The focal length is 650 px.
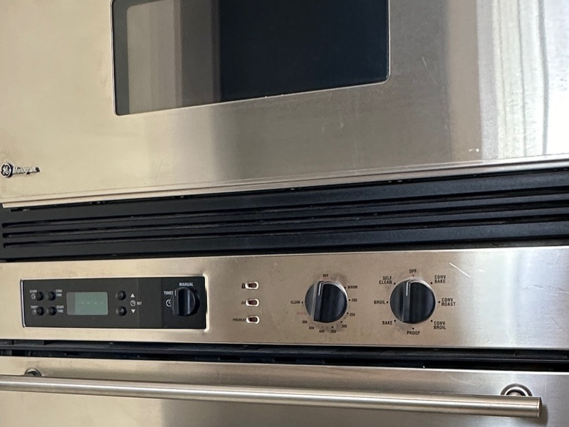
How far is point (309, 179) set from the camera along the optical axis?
67cm

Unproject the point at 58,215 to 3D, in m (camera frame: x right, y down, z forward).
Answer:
(-0.28, 0.01, 0.82)

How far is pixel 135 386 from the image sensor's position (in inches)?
28.5

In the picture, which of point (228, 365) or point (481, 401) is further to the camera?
point (228, 365)

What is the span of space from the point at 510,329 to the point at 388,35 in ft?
0.98

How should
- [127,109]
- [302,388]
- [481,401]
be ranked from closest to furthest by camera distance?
1. [481,401]
2. [302,388]
3. [127,109]

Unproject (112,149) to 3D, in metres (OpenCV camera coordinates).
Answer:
(-0.20, -0.07, 0.77)

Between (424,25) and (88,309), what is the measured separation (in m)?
0.50

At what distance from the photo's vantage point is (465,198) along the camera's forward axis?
1.97 feet

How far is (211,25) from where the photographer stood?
73 centimetres

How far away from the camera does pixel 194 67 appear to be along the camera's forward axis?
2.43ft

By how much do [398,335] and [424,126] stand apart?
0.20 metres

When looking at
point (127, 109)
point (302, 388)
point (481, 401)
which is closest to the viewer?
point (481, 401)

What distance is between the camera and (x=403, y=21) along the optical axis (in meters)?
0.62

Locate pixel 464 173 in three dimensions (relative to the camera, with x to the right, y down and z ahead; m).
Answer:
(0.17, -0.04, 0.60)

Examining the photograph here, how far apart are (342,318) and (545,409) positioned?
21cm

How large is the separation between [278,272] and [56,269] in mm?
308

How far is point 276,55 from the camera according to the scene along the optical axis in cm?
69

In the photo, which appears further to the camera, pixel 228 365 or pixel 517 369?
pixel 228 365

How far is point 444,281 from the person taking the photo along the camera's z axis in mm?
596

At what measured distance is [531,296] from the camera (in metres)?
0.56

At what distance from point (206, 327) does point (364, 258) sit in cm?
20
